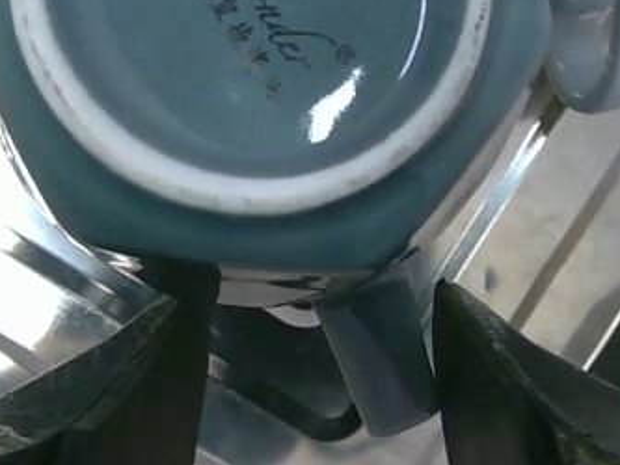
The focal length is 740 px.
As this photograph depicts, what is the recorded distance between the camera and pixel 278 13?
0.325 ft

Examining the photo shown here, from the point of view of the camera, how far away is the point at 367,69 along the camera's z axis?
9.9 cm

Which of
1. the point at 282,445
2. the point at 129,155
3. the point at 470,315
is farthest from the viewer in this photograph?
the point at 282,445

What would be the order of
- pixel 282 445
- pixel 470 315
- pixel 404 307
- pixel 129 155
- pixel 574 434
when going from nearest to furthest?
pixel 574 434 < pixel 129 155 < pixel 470 315 < pixel 404 307 < pixel 282 445

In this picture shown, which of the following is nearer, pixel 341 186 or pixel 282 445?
pixel 341 186

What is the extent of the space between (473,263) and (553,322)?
27mm

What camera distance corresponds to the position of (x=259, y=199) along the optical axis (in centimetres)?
9.6

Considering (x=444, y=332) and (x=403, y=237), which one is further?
(x=444, y=332)

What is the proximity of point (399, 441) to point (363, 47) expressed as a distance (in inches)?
4.89

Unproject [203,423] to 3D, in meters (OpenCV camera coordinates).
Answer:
(-0.027, 0.049, 0.189)

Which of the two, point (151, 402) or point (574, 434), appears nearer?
point (574, 434)

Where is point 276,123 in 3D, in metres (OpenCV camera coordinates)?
(-0.004, -0.015, 0.099)

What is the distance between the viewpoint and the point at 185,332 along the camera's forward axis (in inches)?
4.82

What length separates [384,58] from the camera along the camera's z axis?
99mm

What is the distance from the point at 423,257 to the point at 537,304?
33 mm

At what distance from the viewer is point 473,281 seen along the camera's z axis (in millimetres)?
190

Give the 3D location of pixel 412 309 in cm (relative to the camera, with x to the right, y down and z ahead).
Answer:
(2.0, 1.5, 14.1)

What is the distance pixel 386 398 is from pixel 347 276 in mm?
46

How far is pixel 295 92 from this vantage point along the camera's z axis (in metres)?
0.10

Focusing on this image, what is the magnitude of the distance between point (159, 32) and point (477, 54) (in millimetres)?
43

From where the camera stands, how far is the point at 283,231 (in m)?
0.10

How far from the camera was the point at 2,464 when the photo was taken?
0.186 ft

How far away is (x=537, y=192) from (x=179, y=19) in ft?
0.40
